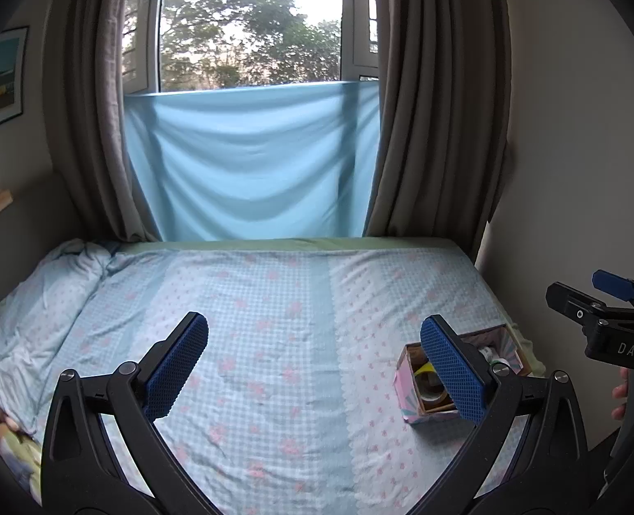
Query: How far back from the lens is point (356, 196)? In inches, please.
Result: 45.6 inches.
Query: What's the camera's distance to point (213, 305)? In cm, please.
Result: 72.9 centimetres.
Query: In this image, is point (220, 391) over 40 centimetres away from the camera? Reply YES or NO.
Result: YES.
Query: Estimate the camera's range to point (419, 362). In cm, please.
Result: 56.1 centimetres.
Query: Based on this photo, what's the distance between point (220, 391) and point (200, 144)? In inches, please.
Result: 39.0 inches.
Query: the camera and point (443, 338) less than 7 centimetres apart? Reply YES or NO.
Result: NO.
